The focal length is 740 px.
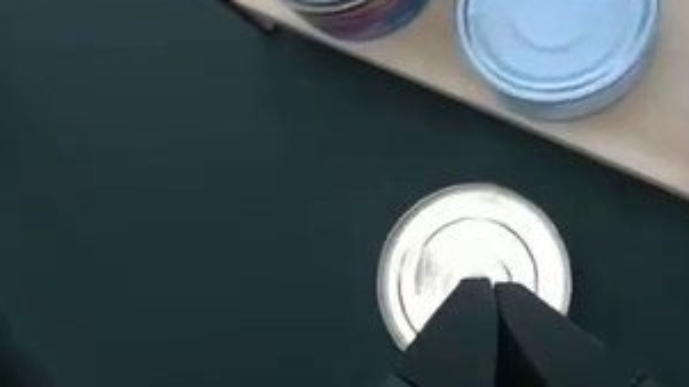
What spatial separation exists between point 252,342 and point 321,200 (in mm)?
83

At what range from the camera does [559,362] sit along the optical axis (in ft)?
0.24

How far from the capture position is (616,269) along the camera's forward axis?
13.25 inches

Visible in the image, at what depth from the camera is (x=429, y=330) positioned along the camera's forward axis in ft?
0.28

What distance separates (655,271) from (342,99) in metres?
0.19

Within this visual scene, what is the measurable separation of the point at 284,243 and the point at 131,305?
98mm

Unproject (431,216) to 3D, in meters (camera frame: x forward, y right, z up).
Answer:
(0.332, 0.040, -0.010)

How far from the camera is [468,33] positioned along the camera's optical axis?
1.012 ft

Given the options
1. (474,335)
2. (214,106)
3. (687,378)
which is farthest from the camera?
(214,106)

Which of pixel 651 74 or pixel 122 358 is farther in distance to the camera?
pixel 122 358

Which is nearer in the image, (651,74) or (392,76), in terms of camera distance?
(651,74)

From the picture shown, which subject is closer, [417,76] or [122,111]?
[417,76]

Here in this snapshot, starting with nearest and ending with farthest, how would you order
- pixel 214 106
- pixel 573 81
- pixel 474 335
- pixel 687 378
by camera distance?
pixel 474 335 < pixel 573 81 < pixel 687 378 < pixel 214 106

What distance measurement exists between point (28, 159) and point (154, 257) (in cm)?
11.5

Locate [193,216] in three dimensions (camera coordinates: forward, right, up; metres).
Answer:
(0.429, -0.083, -0.013)

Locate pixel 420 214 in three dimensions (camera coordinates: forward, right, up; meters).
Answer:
(0.334, 0.035, -0.009)

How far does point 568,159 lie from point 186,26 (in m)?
0.24

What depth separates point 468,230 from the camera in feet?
1.06

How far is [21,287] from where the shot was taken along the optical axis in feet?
1.52

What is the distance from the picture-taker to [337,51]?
1.366 feet

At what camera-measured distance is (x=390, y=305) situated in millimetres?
329

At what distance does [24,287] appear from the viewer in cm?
46.2

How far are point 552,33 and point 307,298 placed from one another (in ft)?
0.61
